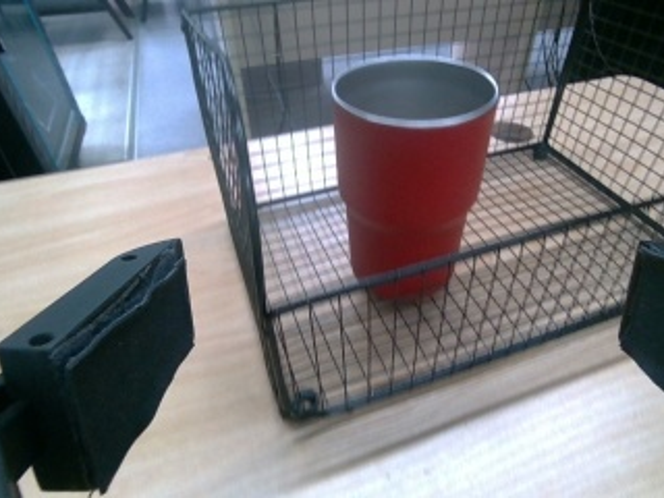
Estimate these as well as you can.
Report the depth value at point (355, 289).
Approximately 18 cm.
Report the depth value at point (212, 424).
Approximately 25 cm.
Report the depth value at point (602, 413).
Approximately 24 cm.
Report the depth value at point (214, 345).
Approximately 29 cm.
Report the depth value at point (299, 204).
Approximately 39 cm.
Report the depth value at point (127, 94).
Approximately 215 cm.
